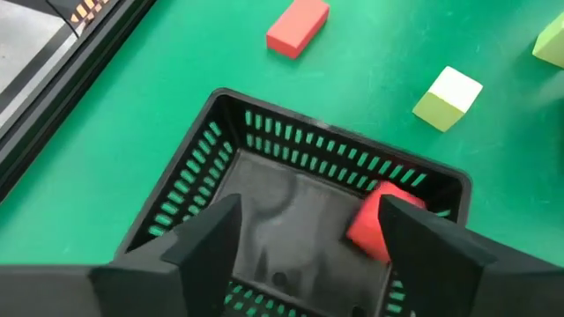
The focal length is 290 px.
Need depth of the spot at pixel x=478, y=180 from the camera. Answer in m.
about 0.215 meters

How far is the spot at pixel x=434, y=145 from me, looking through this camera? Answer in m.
about 0.226 meters

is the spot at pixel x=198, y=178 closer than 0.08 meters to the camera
no

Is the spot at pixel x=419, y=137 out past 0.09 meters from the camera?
yes

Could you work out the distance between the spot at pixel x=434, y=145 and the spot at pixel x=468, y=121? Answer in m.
about 0.039 meters

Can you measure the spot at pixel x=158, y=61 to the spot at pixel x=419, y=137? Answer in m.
about 0.236 meters

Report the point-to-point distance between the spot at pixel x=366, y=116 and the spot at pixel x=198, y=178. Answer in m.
about 0.143 meters

